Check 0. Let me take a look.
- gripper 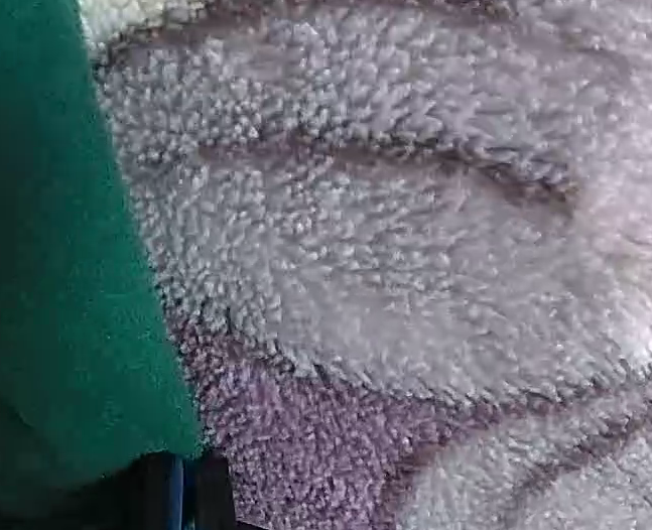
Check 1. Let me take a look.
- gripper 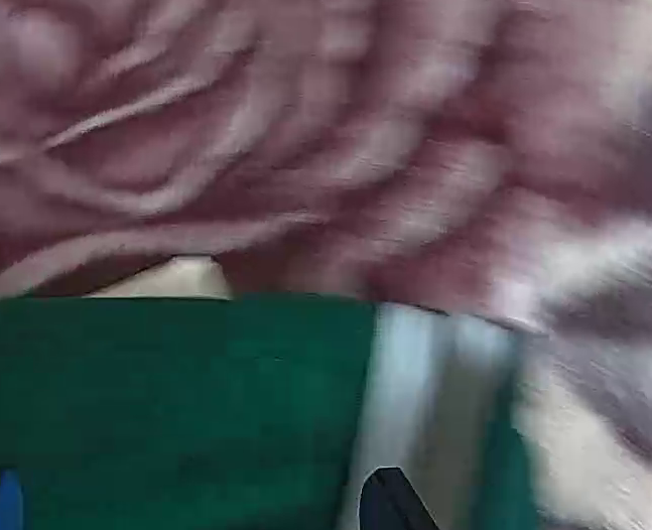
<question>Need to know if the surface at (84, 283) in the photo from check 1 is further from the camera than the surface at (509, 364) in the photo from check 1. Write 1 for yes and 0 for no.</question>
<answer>1</answer>
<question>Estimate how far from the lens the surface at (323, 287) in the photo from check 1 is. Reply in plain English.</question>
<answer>It's about 287 mm away.</answer>
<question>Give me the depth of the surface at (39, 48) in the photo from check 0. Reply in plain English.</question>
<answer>78 mm, roughly.</answer>
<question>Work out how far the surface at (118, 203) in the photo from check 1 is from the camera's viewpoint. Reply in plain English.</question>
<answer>Its depth is about 325 mm.</answer>
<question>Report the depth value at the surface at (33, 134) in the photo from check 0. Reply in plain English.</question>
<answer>81 mm.</answer>
